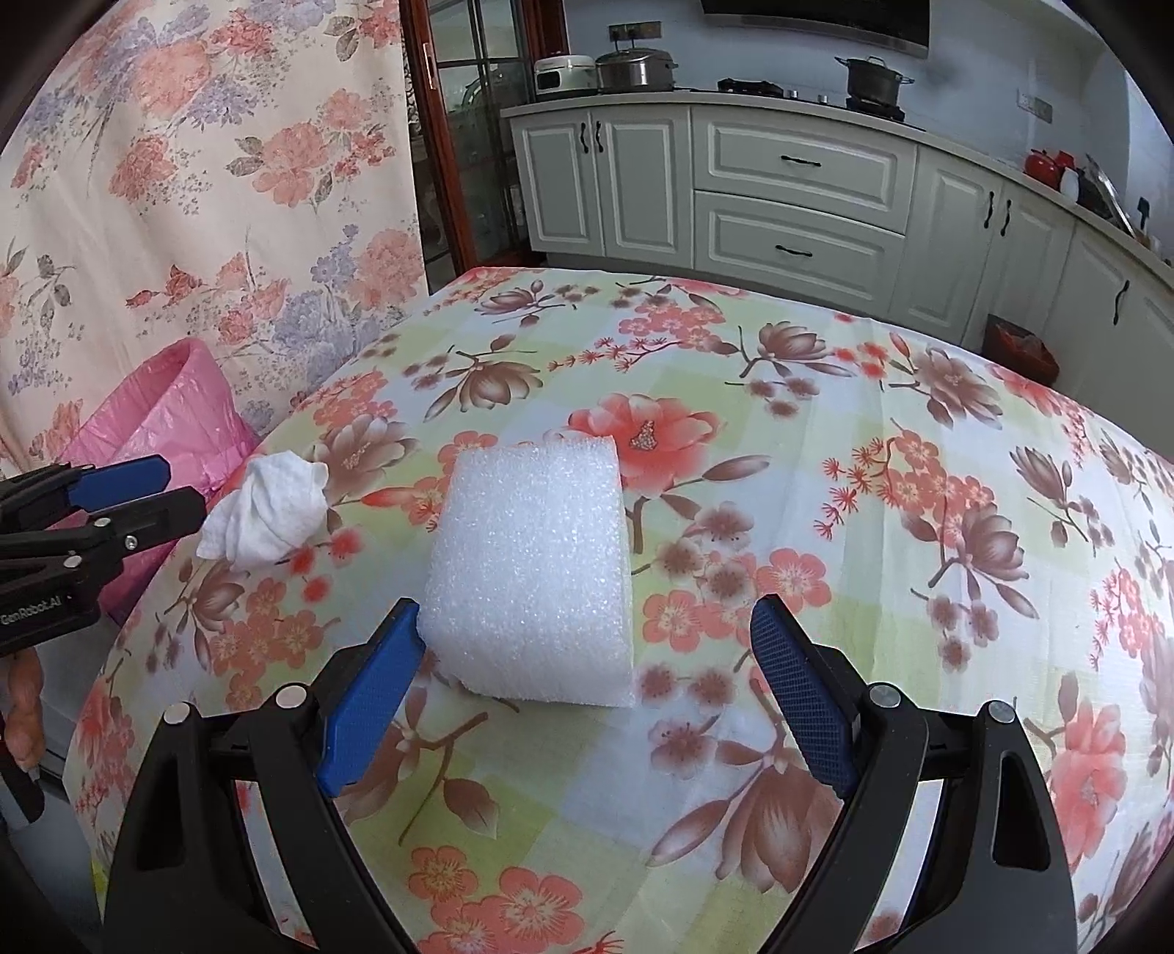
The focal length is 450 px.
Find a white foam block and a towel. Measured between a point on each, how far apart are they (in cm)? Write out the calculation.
White foam block: at (527, 594), depth ≈ 10.4 cm
Towel: at (275, 511), depth ≈ 17.4 cm
Offset in the image plane ≈ 13.2 cm
Depth offset = 17.4 - 10.4 = 7.0 cm
Total distance = sqrt(offset in the image plane^2 + depth offset^2) = sqrt(13.2^2 + 7.0^2) = 14.9 cm
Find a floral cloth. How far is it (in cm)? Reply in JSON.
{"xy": [947, 521], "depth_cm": 16.5}
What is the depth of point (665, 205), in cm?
139.4
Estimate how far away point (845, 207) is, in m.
1.056
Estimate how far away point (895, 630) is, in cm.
13.9
